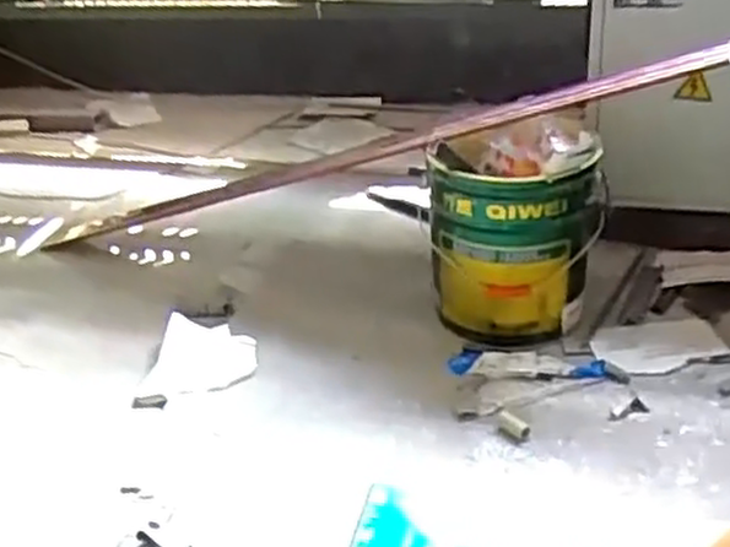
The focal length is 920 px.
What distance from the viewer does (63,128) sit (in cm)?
273.5

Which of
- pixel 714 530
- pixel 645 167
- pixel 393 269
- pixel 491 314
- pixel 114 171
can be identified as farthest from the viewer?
pixel 114 171

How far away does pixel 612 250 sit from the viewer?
77.55 inches

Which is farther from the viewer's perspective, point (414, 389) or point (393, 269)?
point (393, 269)

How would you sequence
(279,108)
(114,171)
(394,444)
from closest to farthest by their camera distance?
(394,444) → (114,171) → (279,108)

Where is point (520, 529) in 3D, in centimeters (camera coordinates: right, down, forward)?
(22.9, 37.6, 136.2)

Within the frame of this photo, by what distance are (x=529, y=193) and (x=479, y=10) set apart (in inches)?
36.66

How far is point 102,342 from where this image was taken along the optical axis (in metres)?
1.80

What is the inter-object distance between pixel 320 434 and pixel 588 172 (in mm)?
611

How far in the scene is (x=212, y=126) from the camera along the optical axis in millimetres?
2791

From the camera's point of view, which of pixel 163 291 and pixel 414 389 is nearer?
pixel 414 389

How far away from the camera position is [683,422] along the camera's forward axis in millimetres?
1482

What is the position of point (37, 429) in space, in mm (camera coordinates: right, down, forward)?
(-554, 264, 1548)

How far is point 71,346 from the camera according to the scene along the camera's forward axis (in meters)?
1.78

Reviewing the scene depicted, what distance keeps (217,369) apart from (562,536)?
64.7 centimetres

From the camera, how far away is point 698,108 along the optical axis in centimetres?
175.1

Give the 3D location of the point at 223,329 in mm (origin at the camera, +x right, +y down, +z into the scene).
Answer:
(-267, 106, 1742)

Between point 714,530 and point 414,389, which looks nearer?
point 714,530

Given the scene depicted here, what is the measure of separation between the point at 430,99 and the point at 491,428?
1.59 m

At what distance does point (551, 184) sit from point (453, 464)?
1.553ft

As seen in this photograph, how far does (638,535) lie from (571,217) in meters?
0.52

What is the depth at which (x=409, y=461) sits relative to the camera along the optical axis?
1.44 m

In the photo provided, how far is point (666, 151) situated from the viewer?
1.82 metres
